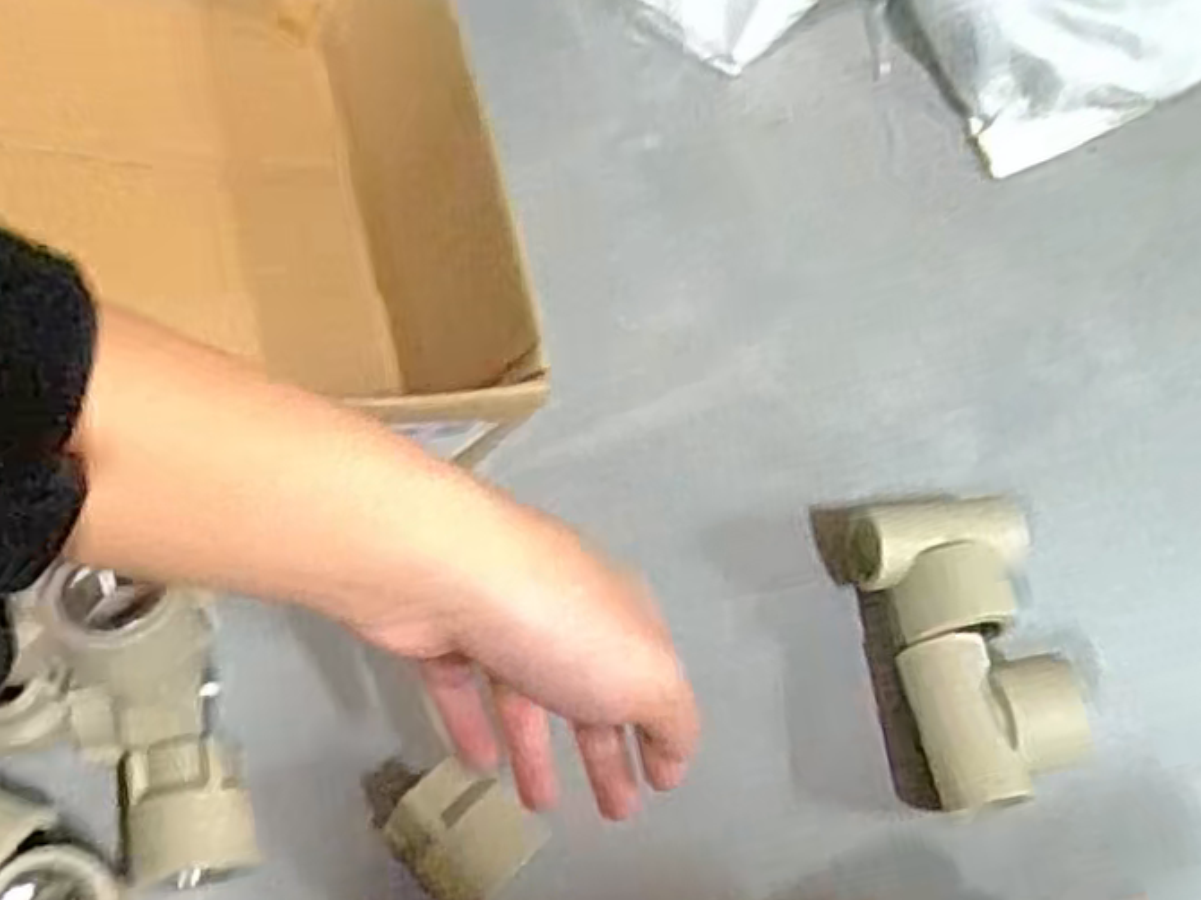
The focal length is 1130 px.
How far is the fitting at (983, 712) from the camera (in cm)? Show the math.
Endpoints: (904, 703), (1091, 703)
Real span ~ 7.2 cm
Apparent span = 1091 - 904 = 187 px
Depth = focal length * real span / apparent span = 1130 * 7.2 / 187 = 43.5 cm
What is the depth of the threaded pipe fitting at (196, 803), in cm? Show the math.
Endpoints: (187, 741), (186, 890)
Real span ~ 5.3 cm
Apparent span = sqrt((187 - 186)**2 + (890 - 741)**2) = 149 px
Depth = focal length * real span / apparent span = 1130 * 5.3 / 149 = 40.2 cm
